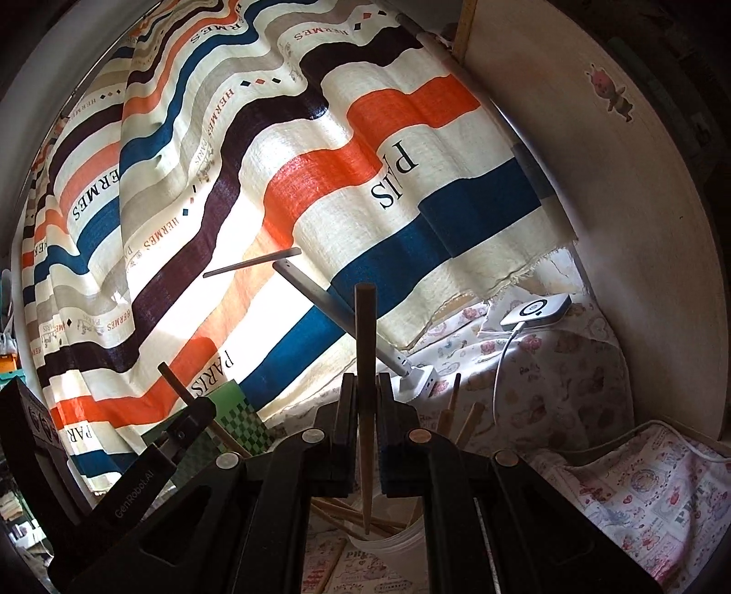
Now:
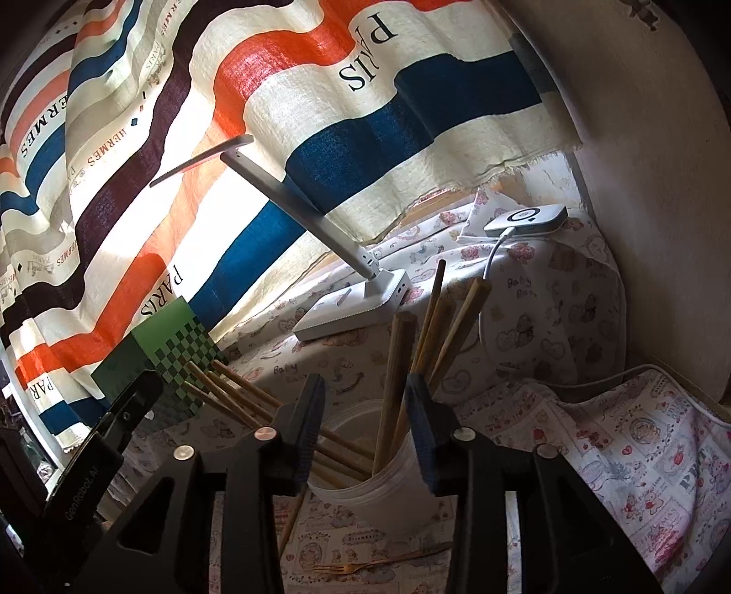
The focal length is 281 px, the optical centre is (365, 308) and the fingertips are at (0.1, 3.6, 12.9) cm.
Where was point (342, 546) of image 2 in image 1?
[374, 593]
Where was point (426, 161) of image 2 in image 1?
[448, 271]
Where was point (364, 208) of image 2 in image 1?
[398, 321]
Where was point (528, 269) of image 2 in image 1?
[536, 358]
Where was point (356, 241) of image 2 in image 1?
[391, 345]
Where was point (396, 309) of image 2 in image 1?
[426, 400]
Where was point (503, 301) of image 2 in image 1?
[516, 386]
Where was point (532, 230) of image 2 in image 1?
[539, 323]
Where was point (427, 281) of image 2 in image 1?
[452, 375]
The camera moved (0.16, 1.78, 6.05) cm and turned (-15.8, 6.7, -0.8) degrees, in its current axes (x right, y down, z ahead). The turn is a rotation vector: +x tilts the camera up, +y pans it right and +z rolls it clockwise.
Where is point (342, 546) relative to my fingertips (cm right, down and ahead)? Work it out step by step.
Match in image 1: (374, 593)
Lens distortion: too large to triangulate
Depth by eye ~ 19.8 cm
Right of the camera ~ -2.2 cm
Down from the camera ~ 23.1 cm
From the fingertips = (right, down, depth) - fingertips = (-2.2, 23.1, 19.8) - (0.1, 3.6, 12.9) = (-2.3, 19.5, 6.9) cm
Is that point where the fingertips would close? no
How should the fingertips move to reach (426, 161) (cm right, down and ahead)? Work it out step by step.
Match in image 1: (448, 271)
Lens distortion: too large to triangulate
Depth by eye ~ 26.3 cm
Right of the camera ~ 6.4 cm
Down from the camera ~ -15.4 cm
From the fingertips = (right, down, depth) - fingertips = (6.4, -15.4, 26.3) - (0.1, 3.6, 12.9) = (6.3, -19.0, 13.4) cm
Is that point where the fingertips would close? no
